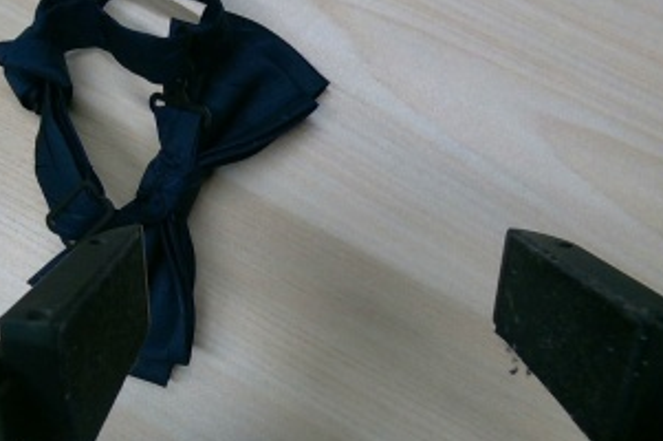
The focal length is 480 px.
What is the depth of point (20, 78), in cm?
15.3
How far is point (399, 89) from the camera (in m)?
0.158
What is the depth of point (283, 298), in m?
0.155
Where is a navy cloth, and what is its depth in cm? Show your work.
Pixel: (243, 87)
Opposite edges: (60, 232), (263, 29)
Apparent size = √((263 - 60)² + (232 - 29)²) = 287 px
Physical size ≈ 9.0 cm
Depth = focal length × physical size / apparent size = 480 × 9.0 / 287 = 15.1 cm
